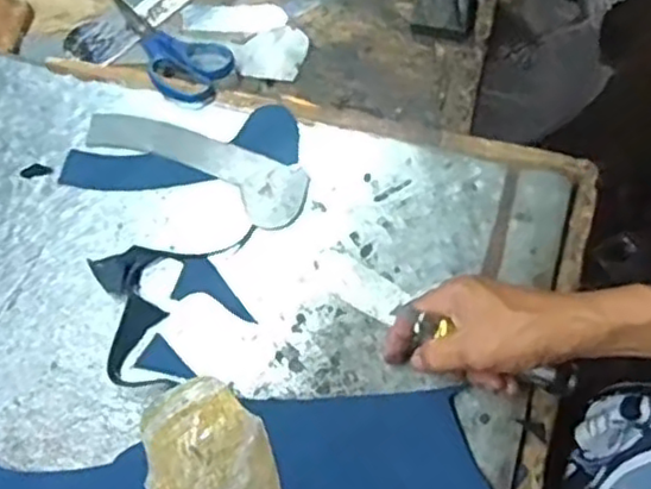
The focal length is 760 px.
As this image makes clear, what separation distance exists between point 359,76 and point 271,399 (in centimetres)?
30.1

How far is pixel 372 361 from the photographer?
0.59m

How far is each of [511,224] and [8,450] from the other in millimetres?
425

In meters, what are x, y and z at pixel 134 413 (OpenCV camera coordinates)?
(-0.146, 0.129, 0.598)

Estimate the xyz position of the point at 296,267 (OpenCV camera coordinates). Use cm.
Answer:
(-2.3, 1.8, 61.8)

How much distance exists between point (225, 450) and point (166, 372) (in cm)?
7.7

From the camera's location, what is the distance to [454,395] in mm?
570

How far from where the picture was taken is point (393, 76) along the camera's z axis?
0.69m

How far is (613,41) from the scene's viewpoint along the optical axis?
172.9cm

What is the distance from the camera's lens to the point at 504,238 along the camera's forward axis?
597mm

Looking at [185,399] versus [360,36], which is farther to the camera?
[360,36]

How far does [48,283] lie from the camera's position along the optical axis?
0.64m

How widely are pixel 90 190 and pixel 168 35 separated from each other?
0.547ft

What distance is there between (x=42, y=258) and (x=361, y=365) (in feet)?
0.93

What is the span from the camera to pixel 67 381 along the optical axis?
0.61m

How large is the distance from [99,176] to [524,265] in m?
0.37

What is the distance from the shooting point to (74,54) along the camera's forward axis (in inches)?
28.71

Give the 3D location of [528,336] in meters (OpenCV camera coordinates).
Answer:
(0.132, 0.059, 0.490)

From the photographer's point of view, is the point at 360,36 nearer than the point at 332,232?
No

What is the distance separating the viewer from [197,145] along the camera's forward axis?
0.66m
